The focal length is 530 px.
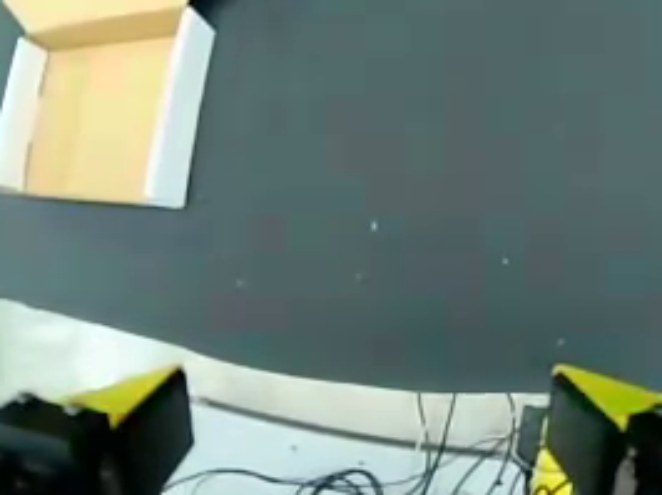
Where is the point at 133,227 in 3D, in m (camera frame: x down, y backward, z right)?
(-0.012, -0.393, -0.156)

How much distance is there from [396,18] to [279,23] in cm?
8.9

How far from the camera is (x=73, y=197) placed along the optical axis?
409 mm

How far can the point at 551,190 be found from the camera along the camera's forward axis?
0.304m

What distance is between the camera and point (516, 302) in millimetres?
309

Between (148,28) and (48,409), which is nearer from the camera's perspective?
(48,409)

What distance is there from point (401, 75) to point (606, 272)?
0.186 metres

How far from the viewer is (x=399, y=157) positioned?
332 millimetres

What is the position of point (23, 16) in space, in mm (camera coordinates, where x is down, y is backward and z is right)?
(-202, -387, -290)

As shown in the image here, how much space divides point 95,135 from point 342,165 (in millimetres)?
221

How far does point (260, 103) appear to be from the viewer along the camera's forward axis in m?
0.363

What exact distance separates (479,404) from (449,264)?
777 millimetres

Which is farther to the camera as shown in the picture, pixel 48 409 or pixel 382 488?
pixel 382 488

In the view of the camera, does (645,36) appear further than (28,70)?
No

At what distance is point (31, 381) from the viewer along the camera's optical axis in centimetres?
141.0

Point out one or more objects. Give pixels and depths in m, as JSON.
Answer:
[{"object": "box", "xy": [113, 50], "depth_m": 0.404}]

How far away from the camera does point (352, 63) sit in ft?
1.126

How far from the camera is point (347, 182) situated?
342 mm
